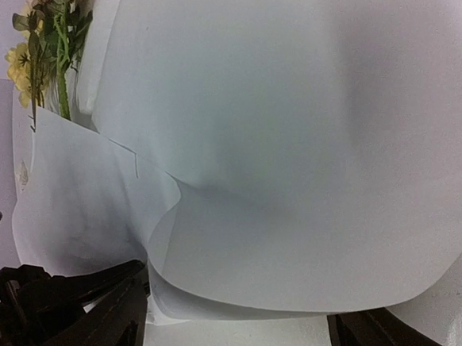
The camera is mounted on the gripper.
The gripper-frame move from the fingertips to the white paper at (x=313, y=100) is 0.028 m right, 0.062 m up and 0.039 m forward.
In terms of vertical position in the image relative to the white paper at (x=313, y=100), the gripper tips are further down.
